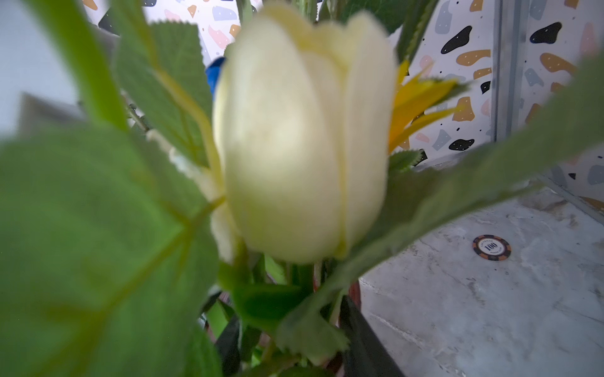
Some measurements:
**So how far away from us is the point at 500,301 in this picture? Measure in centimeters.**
24.7 cm from the camera.

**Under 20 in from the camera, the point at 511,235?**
Yes.

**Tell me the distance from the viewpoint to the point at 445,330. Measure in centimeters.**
Looks like 24.9 cm.

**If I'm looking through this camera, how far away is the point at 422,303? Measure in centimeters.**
I'd estimate 27.9 cm.

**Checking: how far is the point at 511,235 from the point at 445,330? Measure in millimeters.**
162 mm

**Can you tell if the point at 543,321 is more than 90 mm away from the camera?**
Yes.

